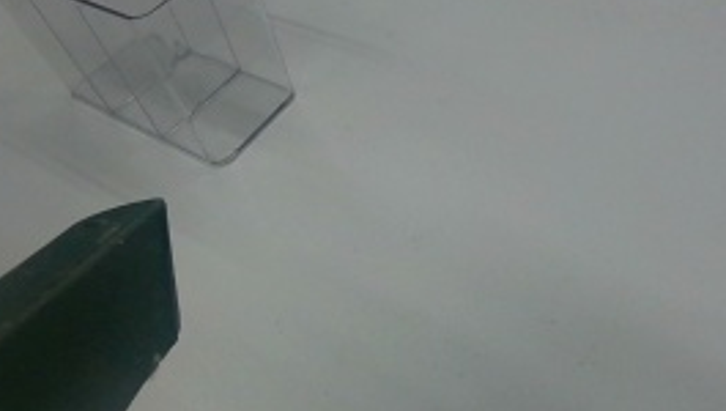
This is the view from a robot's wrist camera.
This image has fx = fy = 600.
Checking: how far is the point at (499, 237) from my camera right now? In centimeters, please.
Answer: 23.6 cm.
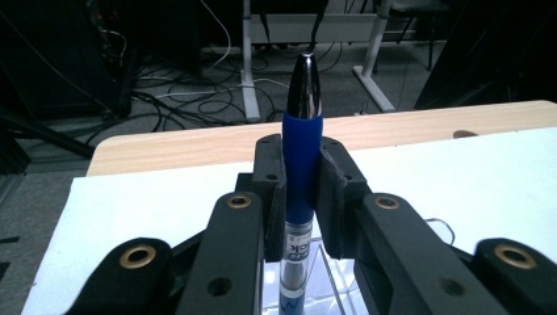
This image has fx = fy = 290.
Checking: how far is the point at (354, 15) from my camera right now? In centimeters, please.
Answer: 145.8 cm.
